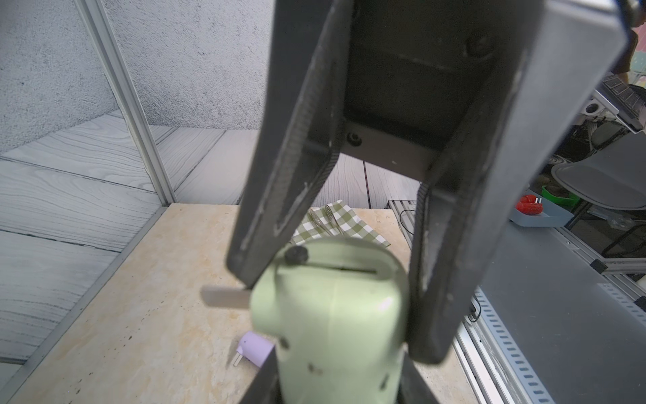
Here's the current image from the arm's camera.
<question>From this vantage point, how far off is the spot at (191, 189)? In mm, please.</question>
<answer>706</answer>
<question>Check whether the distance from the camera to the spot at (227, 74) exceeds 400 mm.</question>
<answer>yep</answer>
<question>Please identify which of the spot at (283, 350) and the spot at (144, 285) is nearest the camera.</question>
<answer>spot at (283, 350)</answer>
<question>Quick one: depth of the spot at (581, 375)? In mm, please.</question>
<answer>403</answer>
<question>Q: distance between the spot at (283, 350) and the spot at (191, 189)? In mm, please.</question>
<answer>779</answer>
